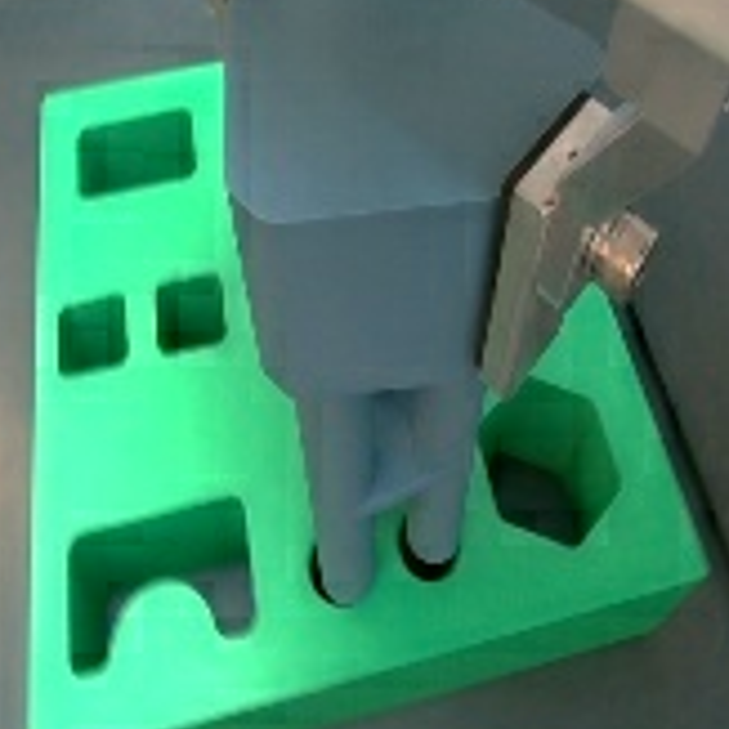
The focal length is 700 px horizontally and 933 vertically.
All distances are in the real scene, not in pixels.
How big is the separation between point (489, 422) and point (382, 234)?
0.612 ft

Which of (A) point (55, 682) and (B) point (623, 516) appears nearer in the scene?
(A) point (55, 682)

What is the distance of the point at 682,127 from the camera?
9.5cm

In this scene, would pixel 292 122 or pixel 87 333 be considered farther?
pixel 87 333

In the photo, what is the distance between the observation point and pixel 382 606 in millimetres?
235

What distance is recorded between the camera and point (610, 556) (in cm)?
24.5

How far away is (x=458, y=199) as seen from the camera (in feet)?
0.364

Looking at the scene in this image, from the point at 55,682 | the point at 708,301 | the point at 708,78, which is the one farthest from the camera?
the point at 708,301

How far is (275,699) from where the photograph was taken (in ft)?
0.728

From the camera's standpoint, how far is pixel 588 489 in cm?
28.6

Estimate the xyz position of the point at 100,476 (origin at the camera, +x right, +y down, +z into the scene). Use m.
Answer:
(-0.096, 0.031, 0.250)

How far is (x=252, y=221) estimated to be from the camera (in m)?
0.112

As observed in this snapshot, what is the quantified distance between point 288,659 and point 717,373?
20.8cm

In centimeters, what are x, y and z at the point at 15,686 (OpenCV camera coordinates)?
(-13.6, 9.5, 26.7)

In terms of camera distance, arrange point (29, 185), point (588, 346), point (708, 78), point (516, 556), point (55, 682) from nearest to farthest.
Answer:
point (708, 78)
point (55, 682)
point (516, 556)
point (588, 346)
point (29, 185)

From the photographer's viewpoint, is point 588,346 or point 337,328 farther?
point 588,346

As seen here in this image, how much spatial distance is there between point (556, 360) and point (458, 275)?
0.546 feet

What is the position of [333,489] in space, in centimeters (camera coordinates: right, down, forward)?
(-0.8, 2.5, 18.4)

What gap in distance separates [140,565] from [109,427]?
42 mm

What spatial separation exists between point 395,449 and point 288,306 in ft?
0.265

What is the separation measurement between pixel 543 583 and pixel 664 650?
7.8 centimetres

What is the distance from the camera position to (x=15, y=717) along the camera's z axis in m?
0.263

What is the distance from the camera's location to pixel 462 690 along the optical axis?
273 millimetres
